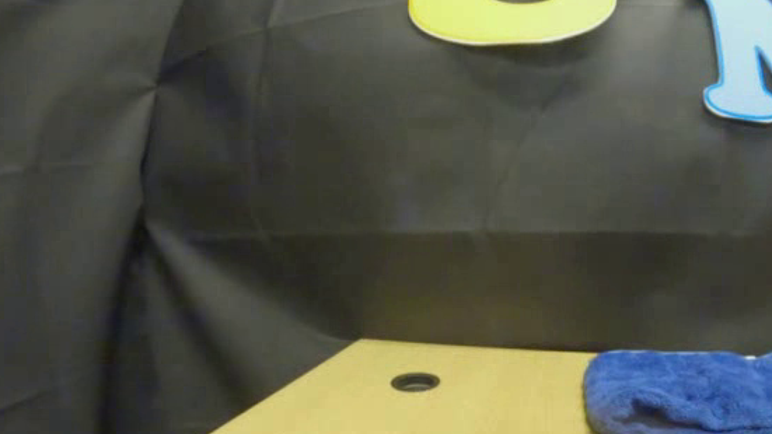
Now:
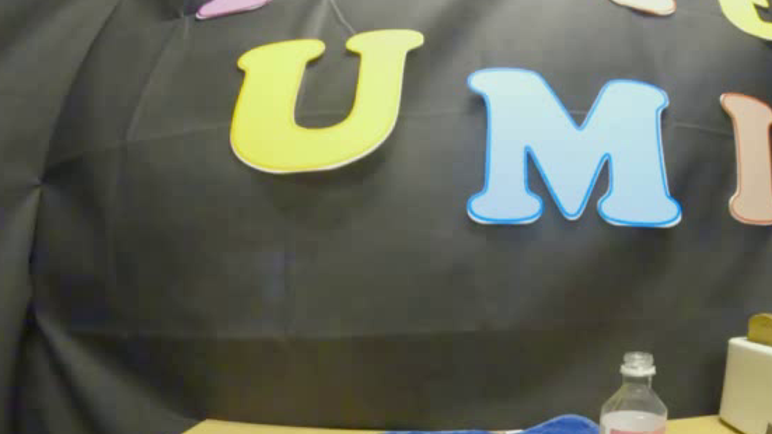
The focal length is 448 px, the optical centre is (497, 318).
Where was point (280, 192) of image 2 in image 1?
[477, 67]
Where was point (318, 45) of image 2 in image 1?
out of view
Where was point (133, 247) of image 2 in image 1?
[280, 132]
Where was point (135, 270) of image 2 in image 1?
[281, 159]
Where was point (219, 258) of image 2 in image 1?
[399, 140]
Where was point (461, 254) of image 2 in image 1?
[698, 147]
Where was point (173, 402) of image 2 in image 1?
[319, 321]
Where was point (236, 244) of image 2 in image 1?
[422, 124]
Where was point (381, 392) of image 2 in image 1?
[593, 307]
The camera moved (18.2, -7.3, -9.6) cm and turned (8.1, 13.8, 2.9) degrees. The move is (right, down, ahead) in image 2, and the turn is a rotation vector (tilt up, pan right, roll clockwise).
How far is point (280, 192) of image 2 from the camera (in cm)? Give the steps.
Match in image 1: (477, 67)
Lens distortion: too large to triangulate
Estimated depth ≈ 65.0 cm
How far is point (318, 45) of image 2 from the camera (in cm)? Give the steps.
Match in image 1: out of view, so can't triangulate
Estimated depth ≈ 64.3 cm
